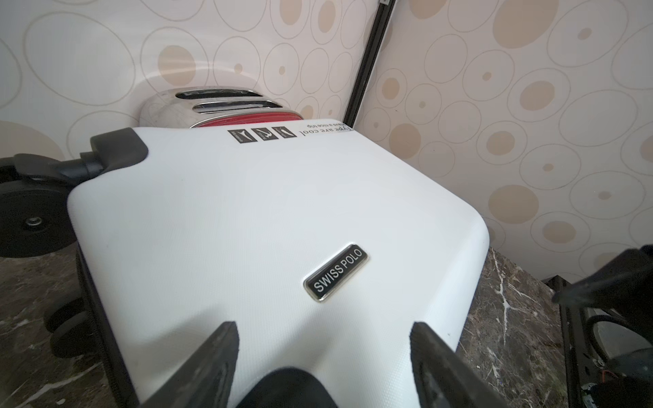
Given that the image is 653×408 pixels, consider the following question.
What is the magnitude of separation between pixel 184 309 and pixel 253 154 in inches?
5.70

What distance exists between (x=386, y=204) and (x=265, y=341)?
0.524ft

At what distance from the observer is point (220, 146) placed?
0.215 metres

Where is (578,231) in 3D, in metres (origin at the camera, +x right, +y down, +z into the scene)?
(0.611, 0.064, 0.547)

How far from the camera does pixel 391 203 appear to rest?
23.0cm

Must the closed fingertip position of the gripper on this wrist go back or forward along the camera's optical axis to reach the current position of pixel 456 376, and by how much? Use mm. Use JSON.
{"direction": "back", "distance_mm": 30}

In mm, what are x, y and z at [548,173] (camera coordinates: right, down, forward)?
(539, -66, 547)

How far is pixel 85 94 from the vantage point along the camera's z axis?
12.39 inches

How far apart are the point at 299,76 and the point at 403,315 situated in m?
0.576

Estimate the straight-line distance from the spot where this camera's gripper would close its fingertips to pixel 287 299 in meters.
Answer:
0.035

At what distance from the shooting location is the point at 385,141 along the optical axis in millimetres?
785

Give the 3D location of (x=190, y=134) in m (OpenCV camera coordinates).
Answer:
(-0.126, -0.060, 0.215)

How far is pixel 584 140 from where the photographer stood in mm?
493

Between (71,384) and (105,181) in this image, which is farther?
(71,384)

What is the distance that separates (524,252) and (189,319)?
2.668 ft

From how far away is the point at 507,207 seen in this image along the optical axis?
62.1cm

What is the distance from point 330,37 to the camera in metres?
0.575

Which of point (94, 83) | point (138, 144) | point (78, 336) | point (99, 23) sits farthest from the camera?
point (94, 83)

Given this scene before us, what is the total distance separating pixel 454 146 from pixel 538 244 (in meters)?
0.326

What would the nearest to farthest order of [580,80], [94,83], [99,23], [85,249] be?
[85,249] < [99,23] < [94,83] < [580,80]

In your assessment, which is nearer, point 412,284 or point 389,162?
point 412,284

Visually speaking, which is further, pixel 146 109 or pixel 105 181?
pixel 146 109

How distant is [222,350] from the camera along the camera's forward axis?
0.260 feet

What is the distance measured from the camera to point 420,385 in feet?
0.279

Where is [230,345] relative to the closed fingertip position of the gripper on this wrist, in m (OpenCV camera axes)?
(-0.035, 0.000, -0.009)

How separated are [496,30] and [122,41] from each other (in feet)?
2.371

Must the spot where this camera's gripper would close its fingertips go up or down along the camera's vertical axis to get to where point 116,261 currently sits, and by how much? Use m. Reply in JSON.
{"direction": "up", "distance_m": 0.023}
